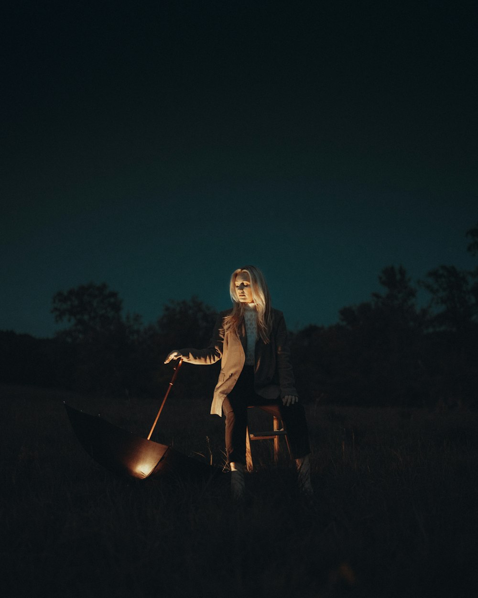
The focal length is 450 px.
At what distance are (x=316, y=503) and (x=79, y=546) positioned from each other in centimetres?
144

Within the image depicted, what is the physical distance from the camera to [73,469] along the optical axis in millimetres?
3900

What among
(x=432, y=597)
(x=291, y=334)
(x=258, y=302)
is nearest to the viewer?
(x=432, y=597)

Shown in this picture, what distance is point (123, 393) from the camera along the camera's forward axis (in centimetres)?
1933

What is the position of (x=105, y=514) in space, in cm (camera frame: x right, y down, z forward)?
(-78, 127, 266)

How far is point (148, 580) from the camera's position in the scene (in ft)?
6.70

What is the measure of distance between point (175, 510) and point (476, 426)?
17.2 ft

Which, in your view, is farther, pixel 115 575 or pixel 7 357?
pixel 7 357

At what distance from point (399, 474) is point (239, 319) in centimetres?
179

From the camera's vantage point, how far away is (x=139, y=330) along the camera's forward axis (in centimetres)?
2083

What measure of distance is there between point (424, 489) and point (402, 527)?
846 millimetres

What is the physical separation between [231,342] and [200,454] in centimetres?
139

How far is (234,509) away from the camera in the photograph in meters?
2.69

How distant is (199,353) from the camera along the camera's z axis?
3.71 metres

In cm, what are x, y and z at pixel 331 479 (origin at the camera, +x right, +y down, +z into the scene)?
(72, 140, 352)

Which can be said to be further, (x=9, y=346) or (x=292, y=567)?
(x=9, y=346)

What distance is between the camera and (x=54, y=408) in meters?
8.79

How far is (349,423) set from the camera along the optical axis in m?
6.90

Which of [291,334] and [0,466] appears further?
[291,334]

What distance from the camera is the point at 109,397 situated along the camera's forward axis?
50.6 feet

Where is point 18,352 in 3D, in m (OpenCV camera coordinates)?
(-8.97, 2.19, 18.42)

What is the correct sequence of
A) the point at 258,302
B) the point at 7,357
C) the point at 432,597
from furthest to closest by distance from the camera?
the point at 7,357, the point at 258,302, the point at 432,597

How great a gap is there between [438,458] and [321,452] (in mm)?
1055
